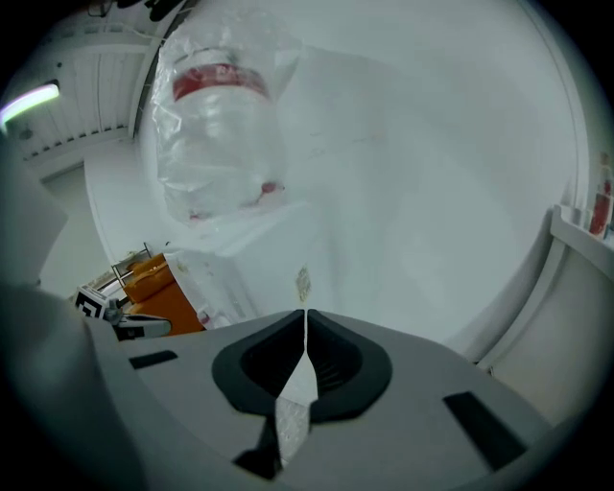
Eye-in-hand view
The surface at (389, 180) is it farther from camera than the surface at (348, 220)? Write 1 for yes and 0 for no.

0

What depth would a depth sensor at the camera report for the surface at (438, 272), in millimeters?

295 millimetres

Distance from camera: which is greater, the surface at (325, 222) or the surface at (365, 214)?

the surface at (325, 222)

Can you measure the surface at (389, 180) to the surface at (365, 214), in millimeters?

95 millimetres

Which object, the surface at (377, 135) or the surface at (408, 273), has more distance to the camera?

the surface at (408, 273)

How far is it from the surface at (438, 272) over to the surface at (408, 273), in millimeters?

82 millimetres

